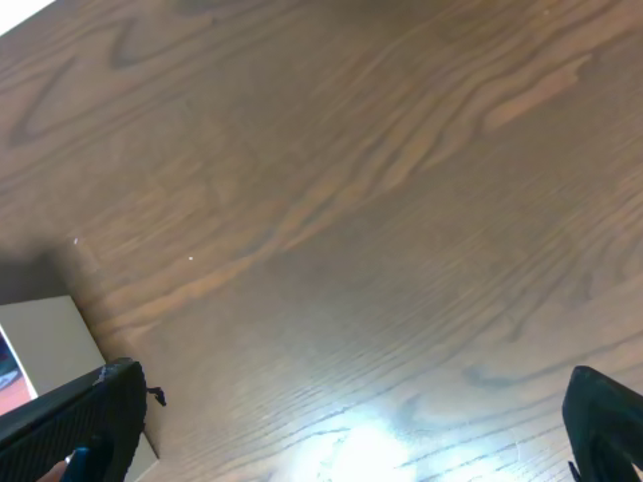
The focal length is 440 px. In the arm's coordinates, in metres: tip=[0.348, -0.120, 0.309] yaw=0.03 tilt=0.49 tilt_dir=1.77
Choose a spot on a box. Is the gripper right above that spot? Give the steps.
Box: at (39, 326)
Going straight down, the gripper lands at: (382, 294)
Error right in the picture ≈ -0.302 m
Error up in the picture ≈ -0.027 m
Picture right, in the arm's axes = (cos(yaw), sin(yaw)) = (cos(0.03), sin(0.03)) = (1.000, 0.030)
Picture up, in the arm's axes = (-sin(yaw), cos(yaw)) = (-0.030, 1.000)
Move = error right × picture right + error up × picture up = -0.302 × (1.000, 0.030) + (-0.027) × (-0.030, 1.000) = (-0.301, -0.036) m
New position = tip + move = (0.348, -0.120) + (-0.301, -0.036) = (0.047, -0.156) m
Distance to move = √((-0.301)² + (-0.036)²) = 0.303 m
Lined up (within 0.02 m)? 0.303 ≥ 0.02, so no
